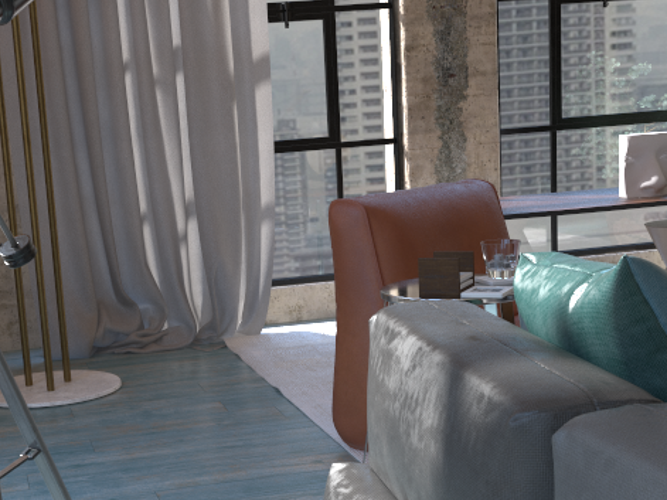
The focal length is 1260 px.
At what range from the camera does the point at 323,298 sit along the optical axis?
19.9ft

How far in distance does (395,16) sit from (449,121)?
55cm

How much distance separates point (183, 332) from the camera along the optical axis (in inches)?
218

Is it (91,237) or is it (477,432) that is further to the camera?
(91,237)

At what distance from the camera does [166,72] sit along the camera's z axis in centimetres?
549

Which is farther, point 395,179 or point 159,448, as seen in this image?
point 395,179

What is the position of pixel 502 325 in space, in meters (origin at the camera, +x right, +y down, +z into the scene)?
(0.28, 0.13, 2.11)

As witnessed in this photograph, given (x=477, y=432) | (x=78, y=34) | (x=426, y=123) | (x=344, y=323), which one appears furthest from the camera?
(x=426, y=123)

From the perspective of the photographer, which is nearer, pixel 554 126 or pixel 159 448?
pixel 159 448

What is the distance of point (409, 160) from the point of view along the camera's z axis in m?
6.09

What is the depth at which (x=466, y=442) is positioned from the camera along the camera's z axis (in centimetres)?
174

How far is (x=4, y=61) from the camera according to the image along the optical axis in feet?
17.6

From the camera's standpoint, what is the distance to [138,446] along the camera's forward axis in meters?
3.95

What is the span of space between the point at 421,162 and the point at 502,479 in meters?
4.52

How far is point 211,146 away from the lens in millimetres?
5515

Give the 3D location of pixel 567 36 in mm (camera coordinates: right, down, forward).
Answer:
(1111, -1018, 6339)

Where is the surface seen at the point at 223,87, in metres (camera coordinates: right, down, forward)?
(-0.48, -0.70, 5.52)

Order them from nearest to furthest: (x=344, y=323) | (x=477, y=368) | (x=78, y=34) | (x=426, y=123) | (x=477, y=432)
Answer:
(x=477, y=432) → (x=477, y=368) → (x=344, y=323) → (x=78, y=34) → (x=426, y=123)

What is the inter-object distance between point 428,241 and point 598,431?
2.35m

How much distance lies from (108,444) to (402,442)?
2.17 m

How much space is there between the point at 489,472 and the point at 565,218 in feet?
16.1

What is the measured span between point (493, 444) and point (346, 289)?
2111 millimetres

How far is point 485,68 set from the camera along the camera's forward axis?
614 centimetres
